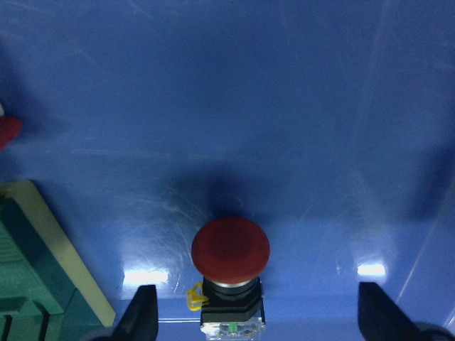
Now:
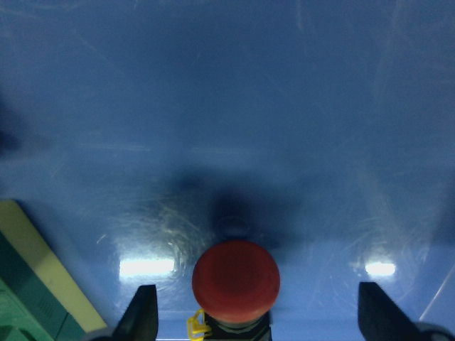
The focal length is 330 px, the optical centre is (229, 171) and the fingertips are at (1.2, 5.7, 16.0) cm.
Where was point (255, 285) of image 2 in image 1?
[248, 252]
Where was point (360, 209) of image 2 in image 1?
[343, 192]
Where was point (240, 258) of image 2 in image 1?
[235, 231]
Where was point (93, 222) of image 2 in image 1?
[101, 201]
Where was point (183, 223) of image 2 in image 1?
[183, 201]
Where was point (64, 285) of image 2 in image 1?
[72, 262]
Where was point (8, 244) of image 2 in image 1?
[26, 219]
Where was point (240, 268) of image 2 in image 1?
[235, 239]
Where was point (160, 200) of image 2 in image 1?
[162, 180]
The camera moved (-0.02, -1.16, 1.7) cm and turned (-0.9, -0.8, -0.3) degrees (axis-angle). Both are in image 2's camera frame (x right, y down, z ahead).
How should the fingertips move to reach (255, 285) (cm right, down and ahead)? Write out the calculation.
Match in image 1: (248, 252)
Lens distortion: small
With the camera's turn undone = (248, 252) rotated by (0.9, 0.8, 0.3) degrees = (252, 247)
Parallax in y = 247 - 285 = -38 px
Pixels from centre = 247 - 171 = 76 px
Depth = (focal length * move down - pixels from centre * move ahead) / parallax = (330 * (-1.16) - 76 * 1.7) / (-38) = (-382.8 - 129.2) / (-38) = -512 / (-38) = 13.5 cm
Right of the camera = (x - centre x) * depth / focal length = (255 - 229) * 13.5 / 330 = 1.1 cm
Down from the camera = (y - centre y) * depth / focal length = (285 - 171) * 13.5 / 330 = 4.7 cm
Offset = (right, down, depth) - fingertips = (1.1, 4.7, 13.5) - (1.2, 5.7, 16.0) = (-0.1, -1.0, -2.5) cm
Would the fingertips close on that exact spot? maybe
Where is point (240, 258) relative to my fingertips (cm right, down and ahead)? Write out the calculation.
Match in image 1: (235, 231)
Lens distortion: small
With the camera's turn undone = (235, 231) rotated by (0.9, 0.8, 0.3) degrees = (239, 226)
Parallax in y = 226 - 258 = -32 px
Pixels from centre = 226 - 171 = 55 px
Depth = (focal length * move down - pixels from centre * move ahead) / parallax = (330 * (-1.16) - 55 * 1.7) / (-32) = (-382.8 - 93.5) / (-32) = -476.3 / (-32) = 14.9 cm
Right of the camera = (x - centre x) * depth / focal length = (240 - 229) * 14.9 / 330 = 0.5 cm
Down from the camera = (y - centre y) * depth / focal length = (258 - 171) * 14.9 / 330 = 3.9 cm
Offset = (right, down, depth) - fingertips = (0.5, 3.9, 14.9) - (1.2, 5.7, 16.0) = (-0.7, -1.8, -1.1) cm
Would the fingertips close on that exact spot? no
